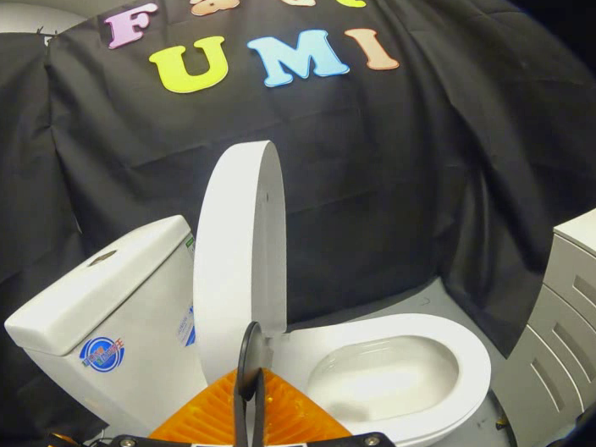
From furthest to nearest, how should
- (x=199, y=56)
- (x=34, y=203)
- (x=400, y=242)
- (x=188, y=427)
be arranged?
(x=400, y=242), (x=199, y=56), (x=34, y=203), (x=188, y=427)

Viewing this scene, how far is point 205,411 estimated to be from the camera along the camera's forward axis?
8.1 centimetres

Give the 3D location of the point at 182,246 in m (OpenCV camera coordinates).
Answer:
(-0.207, 0.046, 0.459)

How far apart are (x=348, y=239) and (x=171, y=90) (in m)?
0.977

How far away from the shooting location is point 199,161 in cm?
92.2

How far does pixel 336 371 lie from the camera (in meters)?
0.390

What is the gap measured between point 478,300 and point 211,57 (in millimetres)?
1556

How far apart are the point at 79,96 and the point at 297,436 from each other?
1245 millimetres

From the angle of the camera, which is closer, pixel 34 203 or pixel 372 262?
pixel 34 203

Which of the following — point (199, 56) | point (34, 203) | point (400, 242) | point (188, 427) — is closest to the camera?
point (188, 427)

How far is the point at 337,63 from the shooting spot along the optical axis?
2.983ft

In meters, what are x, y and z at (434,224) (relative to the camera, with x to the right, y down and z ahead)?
(0.633, -0.008, 1.142)

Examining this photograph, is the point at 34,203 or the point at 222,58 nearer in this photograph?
the point at 34,203

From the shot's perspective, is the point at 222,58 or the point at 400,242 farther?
the point at 400,242

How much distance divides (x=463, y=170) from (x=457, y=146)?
12.1 centimetres

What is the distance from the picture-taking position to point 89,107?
2.373 feet

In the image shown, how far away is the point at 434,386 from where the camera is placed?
0.988ft

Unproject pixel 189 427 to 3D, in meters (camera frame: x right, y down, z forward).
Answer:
(-0.037, 0.088, 0.067)

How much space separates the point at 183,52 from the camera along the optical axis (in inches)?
31.72

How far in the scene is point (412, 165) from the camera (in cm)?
105.4

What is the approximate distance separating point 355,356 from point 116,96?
120.5cm

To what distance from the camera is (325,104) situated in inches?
37.51

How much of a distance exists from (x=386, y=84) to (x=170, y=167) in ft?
3.096
